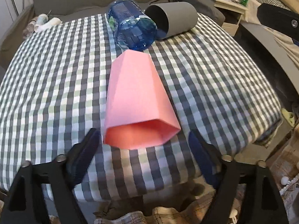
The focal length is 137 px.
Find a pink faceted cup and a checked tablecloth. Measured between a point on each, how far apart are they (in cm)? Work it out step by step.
Pink faceted cup: at (137, 102), depth ≈ 10.7 cm
Checked tablecloth: at (48, 87), depth ≈ 18.0 cm
Gap across the image ≈ 14.7 cm
Depth gap = 18.0 − 10.7 = 7.3 cm
Total distance = √(gap across the image² + depth gap²) = √(14.7² + 7.3²) = 16.4 cm
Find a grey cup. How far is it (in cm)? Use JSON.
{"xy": [173, 19], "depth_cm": 21.3}
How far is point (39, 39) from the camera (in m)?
0.260
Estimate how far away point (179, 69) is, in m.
0.212
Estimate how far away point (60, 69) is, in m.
0.202
